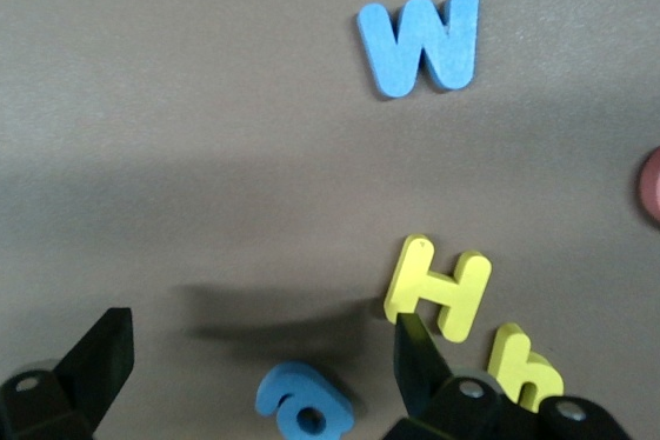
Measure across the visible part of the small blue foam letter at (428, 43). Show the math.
True size ≈ 3.5 cm
Endpoints: (367, 53), (475, 37)
Size in the image = √((475 - 367)² + (53 - 37)²) = 109 px
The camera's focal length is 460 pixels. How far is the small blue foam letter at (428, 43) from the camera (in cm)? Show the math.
Distance = focal length × true size / size in the image = 460 × 3.5 / 109 = 14.8 cm
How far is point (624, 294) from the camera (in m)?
0.160
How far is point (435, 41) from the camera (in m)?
0.148
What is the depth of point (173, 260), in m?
0.168
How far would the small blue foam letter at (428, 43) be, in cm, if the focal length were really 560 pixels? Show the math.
Distance = focal length × true size / size in the image = 560 × 3.5 / 109 = 18.0 cm
